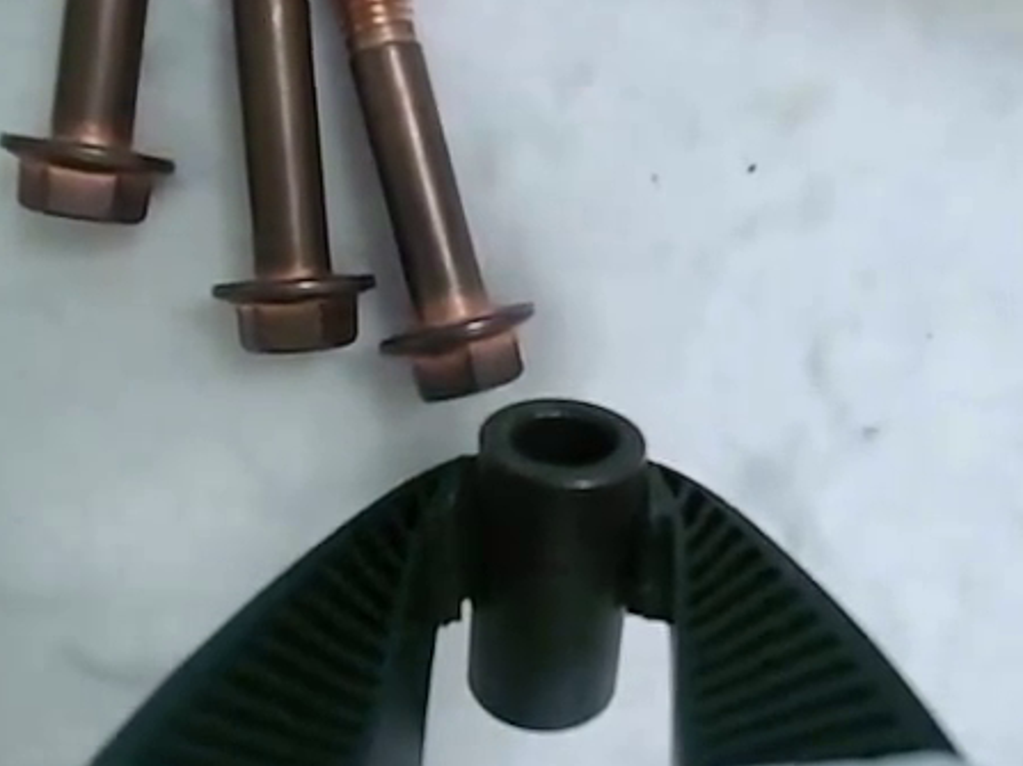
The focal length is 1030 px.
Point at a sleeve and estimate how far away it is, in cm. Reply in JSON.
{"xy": [552, 595], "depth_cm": 11.7}
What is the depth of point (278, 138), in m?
0.14
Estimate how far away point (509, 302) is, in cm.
14.7
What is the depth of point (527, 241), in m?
0.14
